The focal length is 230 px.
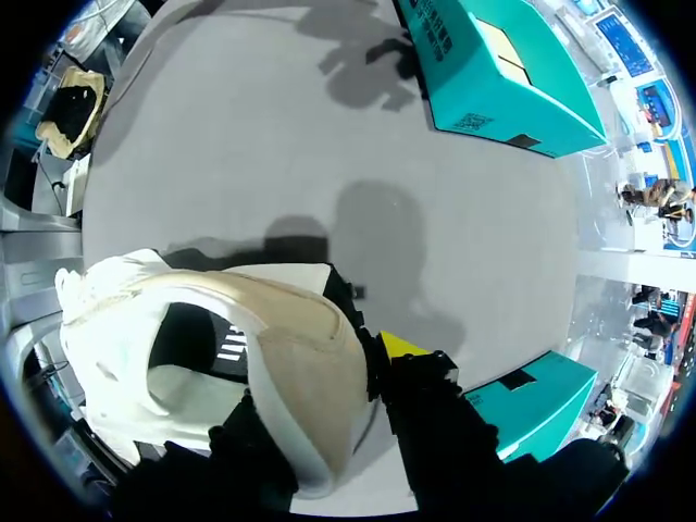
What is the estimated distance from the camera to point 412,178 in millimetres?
262

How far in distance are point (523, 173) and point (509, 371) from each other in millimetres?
342

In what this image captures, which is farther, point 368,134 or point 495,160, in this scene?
point 495,160

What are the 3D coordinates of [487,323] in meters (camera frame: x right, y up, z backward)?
(0.198, -0.107, -0.286)

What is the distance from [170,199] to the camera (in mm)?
223

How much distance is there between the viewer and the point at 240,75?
226mm

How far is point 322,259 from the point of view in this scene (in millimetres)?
253

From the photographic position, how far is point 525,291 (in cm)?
29.5

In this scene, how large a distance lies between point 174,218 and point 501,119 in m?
0.425

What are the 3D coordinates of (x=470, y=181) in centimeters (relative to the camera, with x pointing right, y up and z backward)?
(15.8, 9.4, -27.3)

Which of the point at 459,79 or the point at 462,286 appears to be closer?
the point at 459,79

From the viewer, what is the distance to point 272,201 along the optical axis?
243 millimetres

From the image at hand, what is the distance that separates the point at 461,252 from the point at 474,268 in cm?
3.1

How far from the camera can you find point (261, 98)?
0.765ft

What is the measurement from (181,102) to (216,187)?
17.1 cm

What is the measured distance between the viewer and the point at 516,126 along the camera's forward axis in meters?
0.216

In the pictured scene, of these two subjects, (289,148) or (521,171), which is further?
(521,171)
